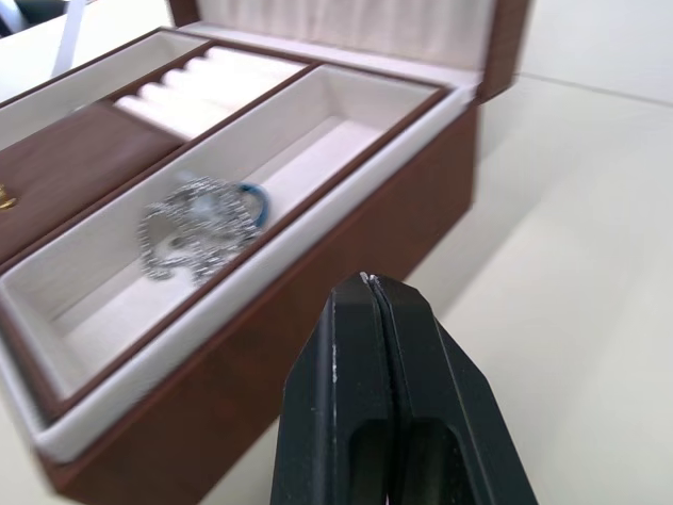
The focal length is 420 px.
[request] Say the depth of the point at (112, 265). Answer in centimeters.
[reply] 16.5 cm
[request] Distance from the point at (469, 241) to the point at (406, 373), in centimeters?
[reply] 14.4 cm
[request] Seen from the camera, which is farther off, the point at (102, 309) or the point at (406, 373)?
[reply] the point at (102, 309)
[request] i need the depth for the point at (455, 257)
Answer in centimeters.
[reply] 19.0 cm
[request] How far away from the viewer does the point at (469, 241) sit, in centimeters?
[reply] 19.4 cm
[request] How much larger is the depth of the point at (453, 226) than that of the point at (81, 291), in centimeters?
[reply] 3.8 cm
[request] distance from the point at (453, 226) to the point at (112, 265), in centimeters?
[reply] 15.0 cm
